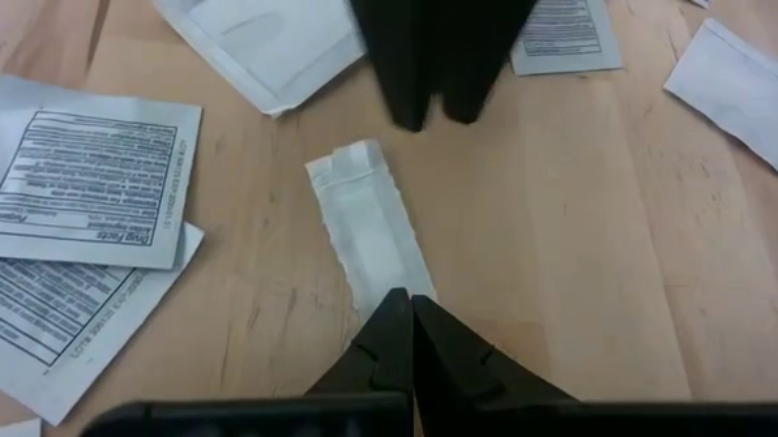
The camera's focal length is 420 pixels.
**Question:** In this image, is the text-printed packet at (75, 168) less than 22 centimeters from the tips of the fingers? Return JSON.
**Answer:** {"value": true}

**Question:** Which way should I jog the tool to line it up with the narrow white packet at (359, 196), left or right? Return JSON.
**Answer:** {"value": "left"}

**Question:** How far in front of the tool tip does the narrow white packet at (359, 196) sit along the gripper's pointing direction, ignoring sideways offset (centimeters)? Return JSON.
**Answer:** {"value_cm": 2}

